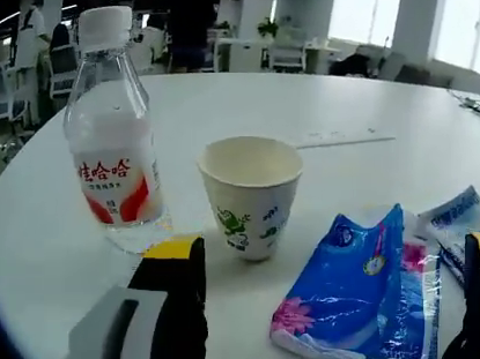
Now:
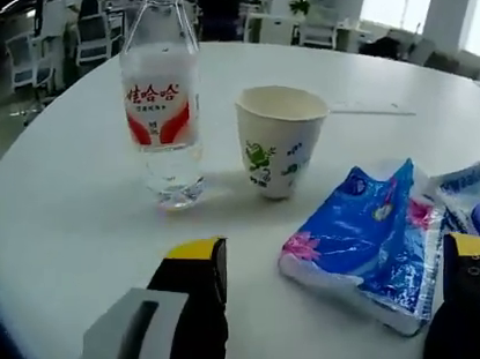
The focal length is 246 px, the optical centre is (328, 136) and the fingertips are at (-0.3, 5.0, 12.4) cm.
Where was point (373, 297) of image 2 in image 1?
out of view
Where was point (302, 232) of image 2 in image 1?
[291, 298]
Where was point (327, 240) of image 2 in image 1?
[319, 304]
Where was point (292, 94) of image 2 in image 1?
[260, 147]
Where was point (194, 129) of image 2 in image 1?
[157, 202]
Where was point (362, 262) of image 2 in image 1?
[360, 326]
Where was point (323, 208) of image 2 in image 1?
[309, 266]
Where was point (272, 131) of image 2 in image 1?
[243, 198]
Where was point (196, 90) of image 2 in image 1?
[151, 159]
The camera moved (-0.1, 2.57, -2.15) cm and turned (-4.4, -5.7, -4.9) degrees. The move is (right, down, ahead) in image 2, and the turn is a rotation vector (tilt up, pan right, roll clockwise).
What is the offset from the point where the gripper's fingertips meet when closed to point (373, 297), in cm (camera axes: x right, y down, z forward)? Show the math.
In image 1: out of view, so can't triangulate
Depth by eye ≈ 10.9 cm
Right of the camera ≈ 2.4 cm
Down from the camera ≈ 8.6 cm
From the fingertips = (right, down, depth) - fingertips = (2.4, 8.6, 10.9) - (-0.3, 5.0, 12.4) = (2.7, 3.6, -1.5) cm
Would closing now pinch that exact spot? no
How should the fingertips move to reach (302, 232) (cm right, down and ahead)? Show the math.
In image 1: (291, 298)
Lens distortion: too large to triangulate
Depth by eye ≈ 16.7 cm
Right of the camera ≈ -1.9 cm
Down from the camera ≈ 6.9 cm
From the fingertips = (right, down, depth) - fingertips = (-1.9, 6.9, 16.7) - (-0.3, 5.0, 12.4) = (-1.6, 1.9, 4.3) cm
Would closing now pinch that exact spot? no
